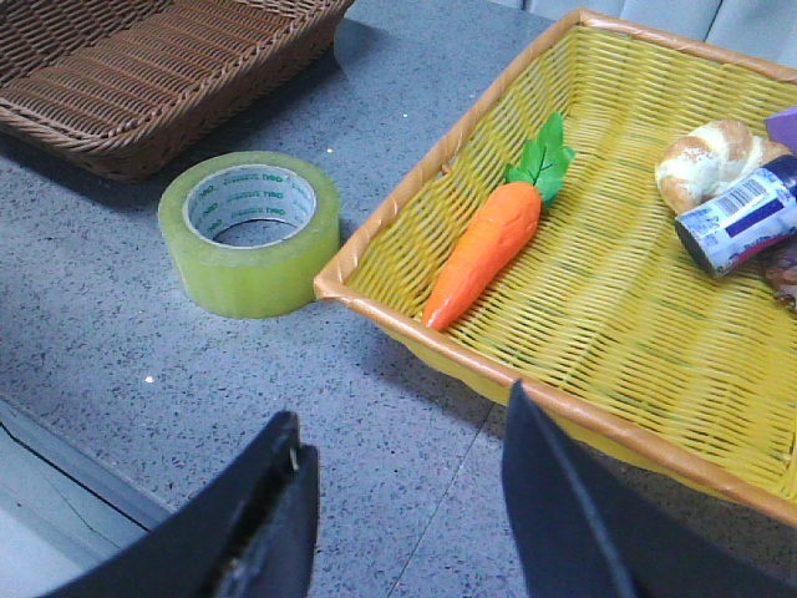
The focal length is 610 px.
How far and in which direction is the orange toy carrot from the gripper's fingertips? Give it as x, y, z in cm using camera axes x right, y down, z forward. (6.6, -6.8, 27.3)
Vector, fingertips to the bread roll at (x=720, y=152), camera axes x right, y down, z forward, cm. (22.5, -12.4, 31.6)
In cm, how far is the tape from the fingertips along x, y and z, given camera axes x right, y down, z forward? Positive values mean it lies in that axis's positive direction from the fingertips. (-8.6, -3.4, 24.5)
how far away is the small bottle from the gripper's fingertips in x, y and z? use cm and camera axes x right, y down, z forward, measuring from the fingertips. (20.2, -6.5, 26.9)
